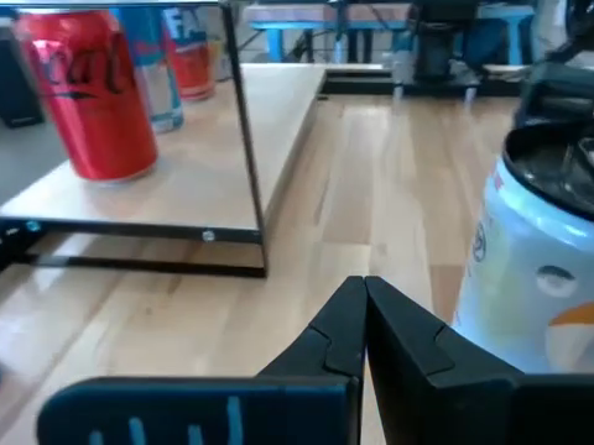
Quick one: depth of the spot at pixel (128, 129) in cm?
About 31.1cm.
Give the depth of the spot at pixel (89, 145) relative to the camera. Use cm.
About 30.5cm.
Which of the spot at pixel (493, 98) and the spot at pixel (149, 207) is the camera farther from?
The spot at pixel (493, 98).
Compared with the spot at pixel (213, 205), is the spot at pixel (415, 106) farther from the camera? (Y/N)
Y.
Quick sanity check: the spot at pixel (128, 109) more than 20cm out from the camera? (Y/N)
Y.
